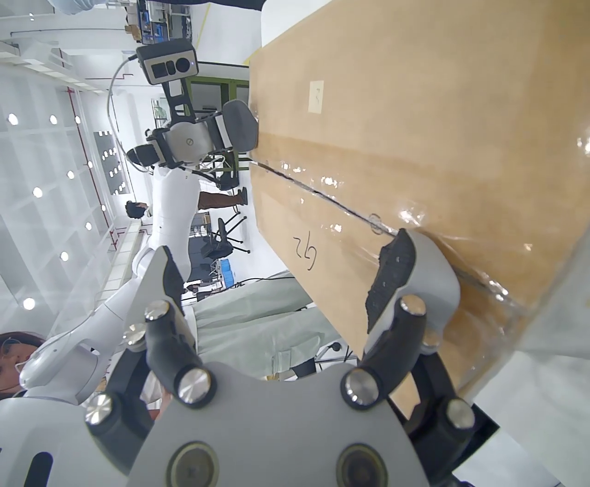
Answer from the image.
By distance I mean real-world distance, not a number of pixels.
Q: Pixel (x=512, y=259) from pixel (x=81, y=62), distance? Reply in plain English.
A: I'd say 730.9 centimetres.
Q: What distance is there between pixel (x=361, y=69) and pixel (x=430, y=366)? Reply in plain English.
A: That's roughly 15.0 centimetres.
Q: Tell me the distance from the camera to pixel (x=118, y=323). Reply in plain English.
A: Estimated at 46.6 centimetres.
